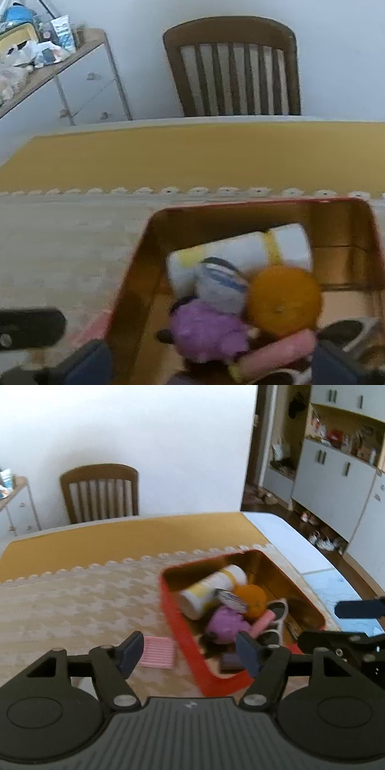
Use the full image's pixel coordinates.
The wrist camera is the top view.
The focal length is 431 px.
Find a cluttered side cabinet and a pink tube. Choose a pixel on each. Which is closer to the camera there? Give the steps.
Cluttered side cabinet: pixel (33, 83), depth ≈ 96.9 cm
Pink tube: pixel (277, 355), depth ≈ 26.9 cm
Compare the depths: 26.9 < 96.9
Answer: pink tube
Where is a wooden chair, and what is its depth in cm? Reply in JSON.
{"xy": [233, 64], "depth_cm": 116.3}
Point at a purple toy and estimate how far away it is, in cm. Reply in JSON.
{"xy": [208, 330], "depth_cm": 27.4}
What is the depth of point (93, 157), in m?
0.604
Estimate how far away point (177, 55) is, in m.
1.194
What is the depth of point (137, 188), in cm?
51.1
